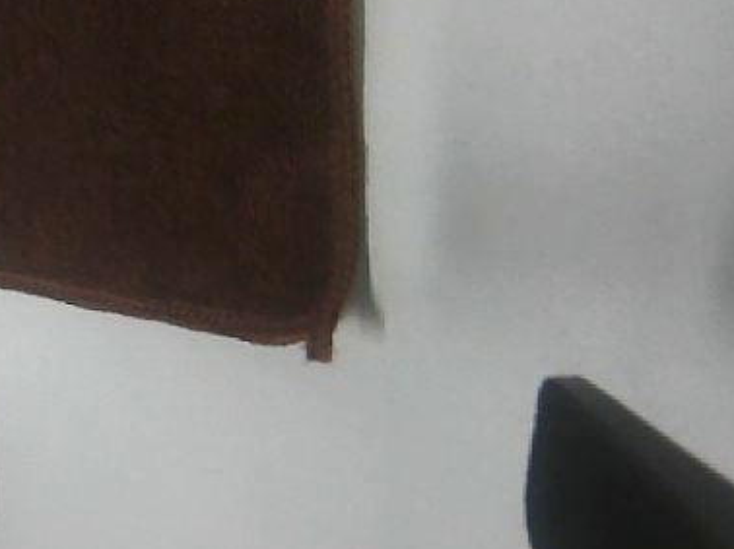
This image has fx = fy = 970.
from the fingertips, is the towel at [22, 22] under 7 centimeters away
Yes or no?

No

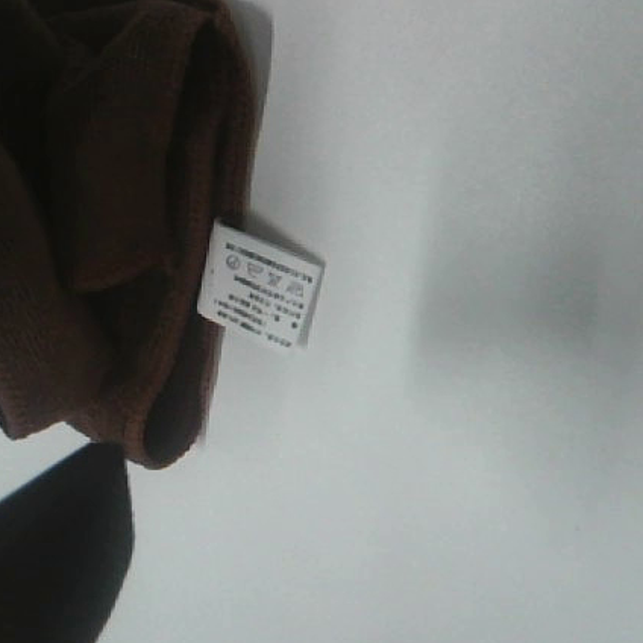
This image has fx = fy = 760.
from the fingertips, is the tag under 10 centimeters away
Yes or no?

Yes

